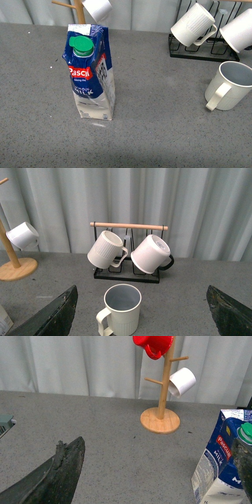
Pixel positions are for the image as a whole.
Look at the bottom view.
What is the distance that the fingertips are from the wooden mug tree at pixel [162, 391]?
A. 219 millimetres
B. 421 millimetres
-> B. 421 millimetres
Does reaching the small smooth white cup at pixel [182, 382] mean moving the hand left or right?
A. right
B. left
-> A. right
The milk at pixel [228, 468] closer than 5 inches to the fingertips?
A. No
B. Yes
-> A. No
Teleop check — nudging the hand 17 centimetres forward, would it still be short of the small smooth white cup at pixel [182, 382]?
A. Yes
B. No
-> A. Yes
